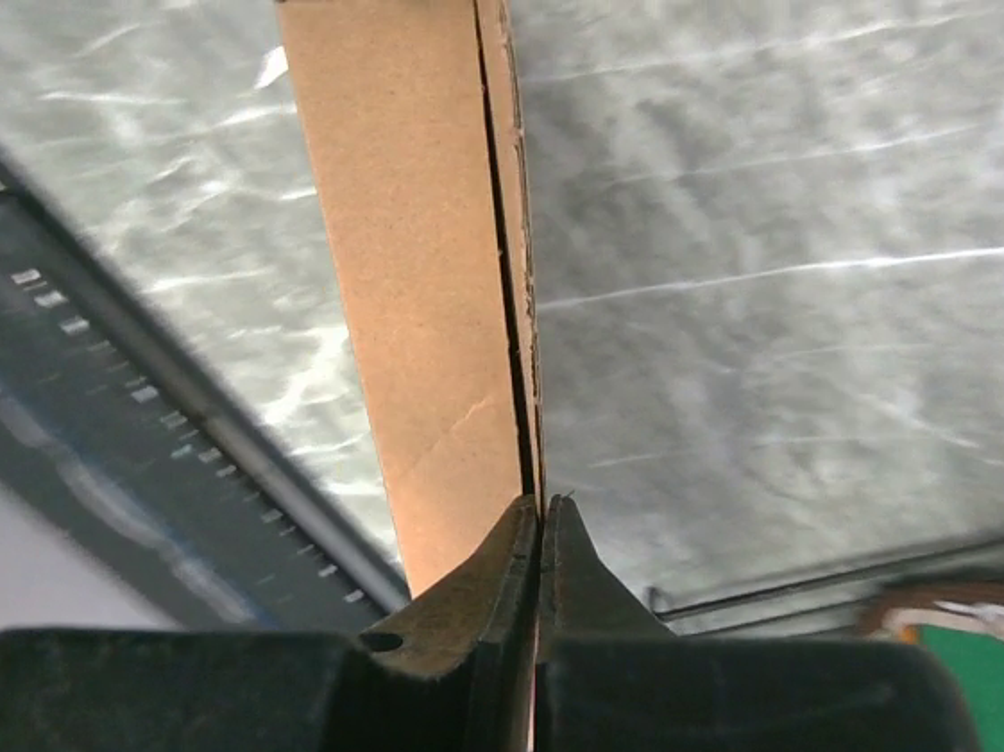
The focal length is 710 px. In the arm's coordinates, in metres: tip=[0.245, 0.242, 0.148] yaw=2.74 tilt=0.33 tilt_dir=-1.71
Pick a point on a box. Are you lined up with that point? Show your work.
Box: at (405, 85)
Where the gripper would land: (590, 284)
Gap right in the image ≈ -0.023 m
Gap up in the image ≈ 0.082 m
Image right, in the arm's axes = (cos(yaw), sin(yaw)) = (cos(2.74), sin(2.74)) = (-0.920, 0.391)
Image up, in the arm's axes = (-sin(yaw), cos(yaw)) = (-0.391, -0.920)
Move = gap right × image right + gap up × image up = -0.023 × (-0.920, 0.391) + 0.082 × (-0.391, -0.920) = (-0.011, -0.084) m
Goal = tip + move = (0.245, 0.242) + (-0.011, -0.084) = (0.234, 0.158) m
Length of the move = √((-0.011)² + (-0.084)²) = 0.085 m
Lined up (within 0.02 m)? 0.085 ≥ 0.02, so no
